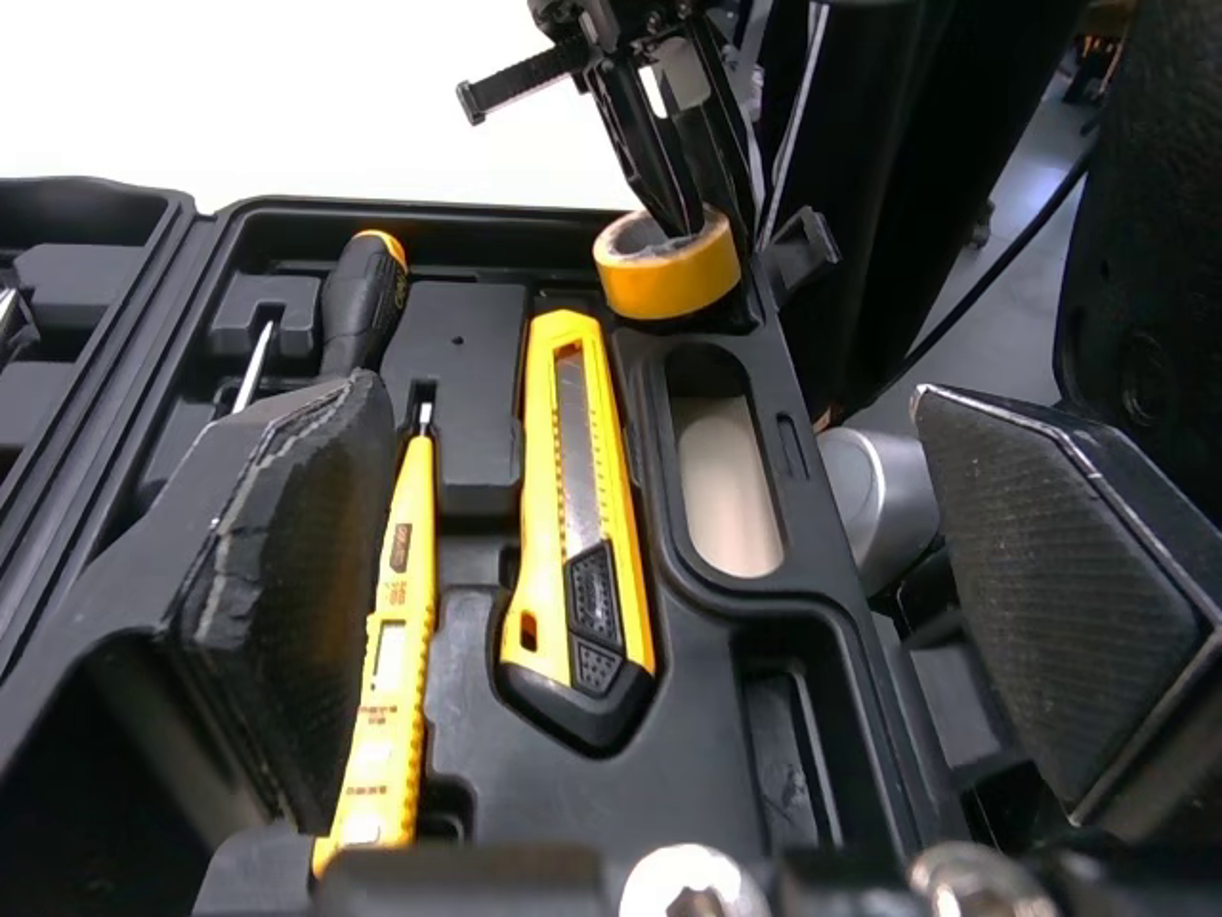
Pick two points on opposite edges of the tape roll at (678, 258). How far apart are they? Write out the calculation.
Real span: about 4.4 cm
Edges: (599, 278), (734, 245)
Span in the image = sqrt((734 - 599)^2 + (278 - 245)^2) = 139 px
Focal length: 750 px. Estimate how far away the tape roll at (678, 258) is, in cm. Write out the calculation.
Distance = focal length * real span / span in the image = 750 * 4.4 / 139 = 23.7 cm
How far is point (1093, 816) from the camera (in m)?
0.07
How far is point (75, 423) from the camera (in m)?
0.19
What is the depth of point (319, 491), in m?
0.07
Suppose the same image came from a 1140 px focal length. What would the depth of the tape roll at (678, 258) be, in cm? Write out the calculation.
Distance = focal length * real span / span in the image = 1140 * 4.4 / 139 = 36.1 cm
